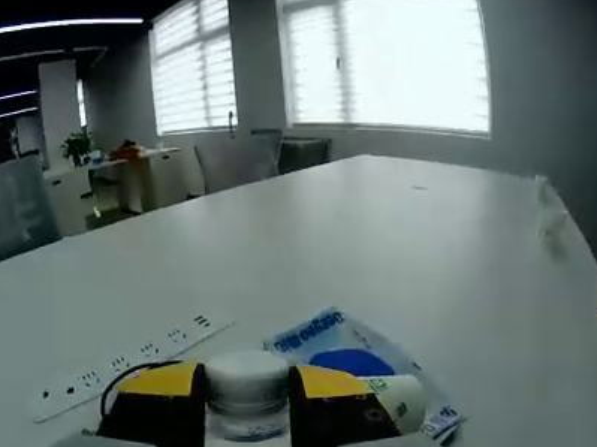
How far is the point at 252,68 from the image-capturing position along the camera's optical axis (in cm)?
268.3

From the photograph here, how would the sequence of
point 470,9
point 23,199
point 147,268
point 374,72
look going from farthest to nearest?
point 374,72 → point 470,9 → point 23,199 → point 147,268

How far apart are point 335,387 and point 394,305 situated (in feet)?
1.177

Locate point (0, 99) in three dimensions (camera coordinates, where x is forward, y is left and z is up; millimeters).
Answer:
(3237, 4961, 2158)

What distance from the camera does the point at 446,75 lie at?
1.803 metres

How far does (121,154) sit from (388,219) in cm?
296.1

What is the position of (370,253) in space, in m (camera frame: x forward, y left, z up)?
(0.587, -0.136, -0.056)

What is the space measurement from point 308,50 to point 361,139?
89.6 centimetres

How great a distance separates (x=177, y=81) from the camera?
11.548 ft

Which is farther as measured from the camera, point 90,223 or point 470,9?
point 90,223

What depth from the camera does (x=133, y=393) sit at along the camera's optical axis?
0.249ft

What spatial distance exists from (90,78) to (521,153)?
23.660 ft

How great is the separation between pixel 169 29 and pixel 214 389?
4516 mm

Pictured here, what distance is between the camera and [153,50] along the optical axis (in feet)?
12.080

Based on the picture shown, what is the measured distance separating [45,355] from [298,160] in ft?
6.746

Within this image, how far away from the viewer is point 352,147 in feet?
7.880

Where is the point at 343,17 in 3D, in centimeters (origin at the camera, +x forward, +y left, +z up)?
(209.2, -40.9, 161.0)

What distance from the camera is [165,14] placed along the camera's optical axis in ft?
10.973

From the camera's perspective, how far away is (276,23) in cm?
238.5

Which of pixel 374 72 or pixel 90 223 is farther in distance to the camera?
pixel 90 223

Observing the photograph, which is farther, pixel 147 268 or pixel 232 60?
pixel 232 60

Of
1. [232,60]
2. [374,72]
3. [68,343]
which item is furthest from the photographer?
[232,60]

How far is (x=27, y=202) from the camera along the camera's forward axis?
32.04 inches
